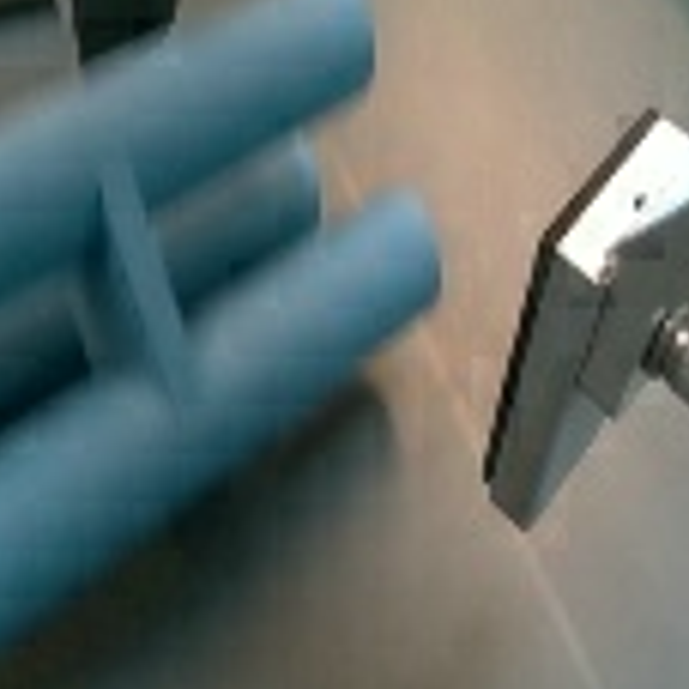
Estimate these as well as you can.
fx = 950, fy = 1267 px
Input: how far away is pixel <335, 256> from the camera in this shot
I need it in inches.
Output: About 6.2 inches
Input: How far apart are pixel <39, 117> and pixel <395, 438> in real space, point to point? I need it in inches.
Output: About 3.1 inches
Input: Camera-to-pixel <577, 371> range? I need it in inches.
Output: About 4.7 inches
